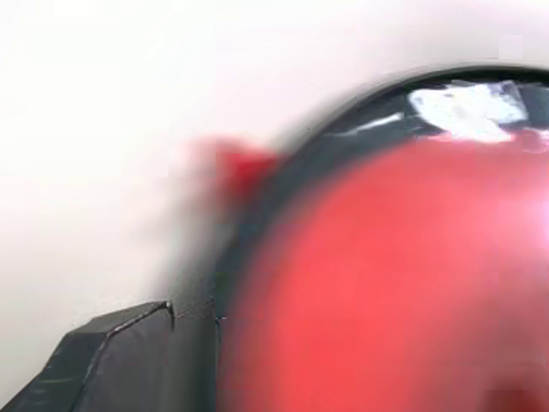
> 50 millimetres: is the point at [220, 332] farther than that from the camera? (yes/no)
Yes
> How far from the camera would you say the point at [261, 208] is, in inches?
5.3
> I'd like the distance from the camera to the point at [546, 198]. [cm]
14.0
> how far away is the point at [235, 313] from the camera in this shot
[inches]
4.5
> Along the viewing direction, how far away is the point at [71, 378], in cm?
7.0
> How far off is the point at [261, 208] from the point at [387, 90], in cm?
5.6
